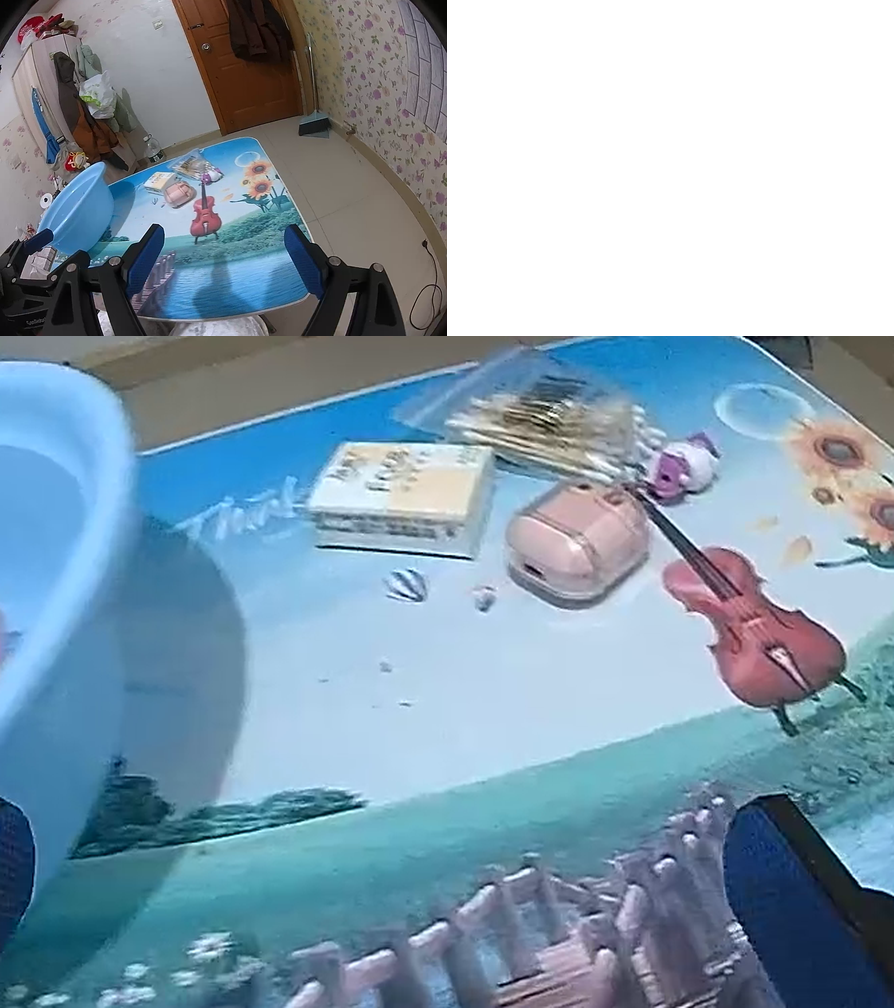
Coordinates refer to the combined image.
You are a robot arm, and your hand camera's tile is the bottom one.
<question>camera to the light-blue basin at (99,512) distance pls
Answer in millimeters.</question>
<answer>191 millimeters</answer>
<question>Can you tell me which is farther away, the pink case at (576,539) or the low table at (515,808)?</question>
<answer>The pink case</answer>
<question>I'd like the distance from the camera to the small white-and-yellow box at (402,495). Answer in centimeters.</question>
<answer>30.6 centimeters</answer>
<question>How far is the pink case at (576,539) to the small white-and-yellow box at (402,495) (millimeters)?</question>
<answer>71 millimeters</answer>
